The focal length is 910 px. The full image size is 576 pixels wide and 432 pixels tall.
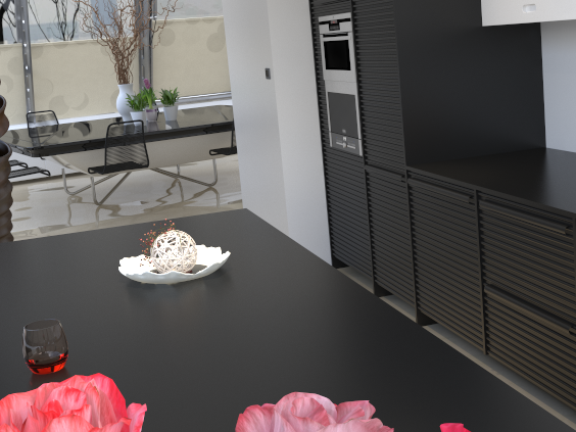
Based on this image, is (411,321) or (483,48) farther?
(483,48)

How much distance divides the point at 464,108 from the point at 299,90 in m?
1.49

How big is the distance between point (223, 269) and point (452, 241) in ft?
5.43

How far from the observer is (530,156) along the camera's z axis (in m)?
4.47

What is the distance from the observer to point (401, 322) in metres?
2.14

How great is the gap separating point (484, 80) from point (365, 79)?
27.2 inches

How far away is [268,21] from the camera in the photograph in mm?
5693

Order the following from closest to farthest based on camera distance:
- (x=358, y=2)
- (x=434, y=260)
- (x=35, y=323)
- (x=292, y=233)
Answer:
(x=35, y=323) → (x=434, y=260) → (x=358, y=2) → (x=292, y=233)

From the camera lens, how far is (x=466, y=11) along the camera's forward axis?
4.50 m

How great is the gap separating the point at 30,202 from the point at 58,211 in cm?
92

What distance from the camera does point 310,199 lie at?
234 inches

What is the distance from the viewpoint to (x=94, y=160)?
904cm

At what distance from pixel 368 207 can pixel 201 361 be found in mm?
3264

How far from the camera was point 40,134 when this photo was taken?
967 cm

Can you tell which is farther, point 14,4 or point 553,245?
point 14,4

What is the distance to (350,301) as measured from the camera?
7.70ft

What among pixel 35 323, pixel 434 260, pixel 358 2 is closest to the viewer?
pixel 35 323

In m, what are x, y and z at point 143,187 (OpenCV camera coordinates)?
(-1.64, -0.33, 10.47)

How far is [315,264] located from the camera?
9.09 feet

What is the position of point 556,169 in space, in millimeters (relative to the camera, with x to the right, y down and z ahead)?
(1219, -213, 4042)

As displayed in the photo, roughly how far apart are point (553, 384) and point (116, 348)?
1941 mm

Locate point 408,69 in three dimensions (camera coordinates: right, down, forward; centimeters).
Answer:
(60, -73, 447)

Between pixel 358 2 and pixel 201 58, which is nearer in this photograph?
pixel 358 2
